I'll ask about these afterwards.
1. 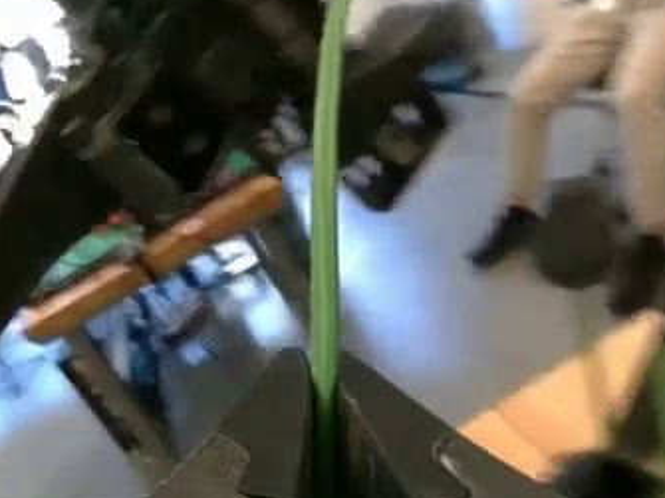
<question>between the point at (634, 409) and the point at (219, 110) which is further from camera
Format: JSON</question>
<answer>{"answer": "point at (634, 409)"}</answer>
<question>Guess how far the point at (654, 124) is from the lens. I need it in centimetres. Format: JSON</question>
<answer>{"answer_cm": 186.3}</answer>
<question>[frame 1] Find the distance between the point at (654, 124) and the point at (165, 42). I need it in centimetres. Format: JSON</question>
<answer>{"answer_cm": 188.4}</answer>
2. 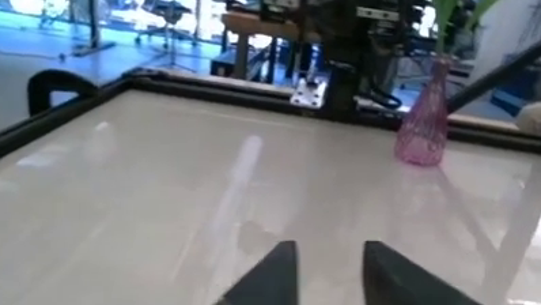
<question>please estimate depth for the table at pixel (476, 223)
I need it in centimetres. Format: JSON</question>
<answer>{"answer_cm": 46.8}</answer>
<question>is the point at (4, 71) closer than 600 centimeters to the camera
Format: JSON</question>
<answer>{"answer": true}</answer>
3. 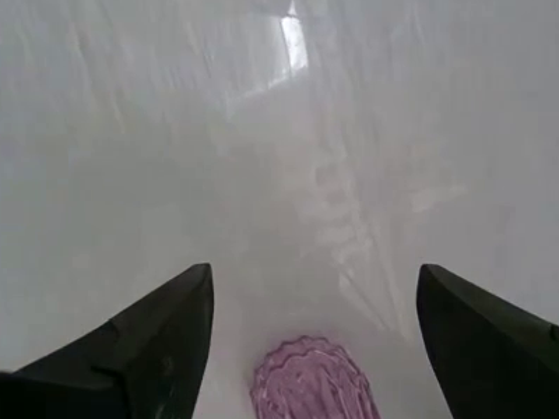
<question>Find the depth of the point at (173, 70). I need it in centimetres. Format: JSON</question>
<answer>{"answer_cm": 22.5}</answer>
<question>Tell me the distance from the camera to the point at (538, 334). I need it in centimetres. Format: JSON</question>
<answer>{"answer_cm": 7.1}</answer>
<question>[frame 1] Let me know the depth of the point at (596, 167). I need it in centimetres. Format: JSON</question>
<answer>{"answer_cm": 261.2}</answer>
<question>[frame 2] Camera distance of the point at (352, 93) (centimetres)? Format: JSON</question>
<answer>{"answer_cm": 72.0}</answer>
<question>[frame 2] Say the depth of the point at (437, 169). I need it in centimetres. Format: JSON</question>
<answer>{"answer_cm": 59.6}</answer>
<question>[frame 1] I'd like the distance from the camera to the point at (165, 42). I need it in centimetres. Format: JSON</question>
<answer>{"answer_cm": 24.3}</answer>
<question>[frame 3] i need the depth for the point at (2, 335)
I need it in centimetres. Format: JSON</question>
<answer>{"answer_cm": 23.1}</answer>
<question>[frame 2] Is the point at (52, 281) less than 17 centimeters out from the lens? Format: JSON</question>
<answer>{"answer": false}</answer>
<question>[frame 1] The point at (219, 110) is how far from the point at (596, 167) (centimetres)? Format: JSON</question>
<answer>{"answer_cm": 258.9}</answer>
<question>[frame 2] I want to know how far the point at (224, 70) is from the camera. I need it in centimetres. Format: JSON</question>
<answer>{"answer_cm": 264.2}</answer>
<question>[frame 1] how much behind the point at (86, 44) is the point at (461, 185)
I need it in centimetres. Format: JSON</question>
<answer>{"answer_cm": 289.7}</answer>
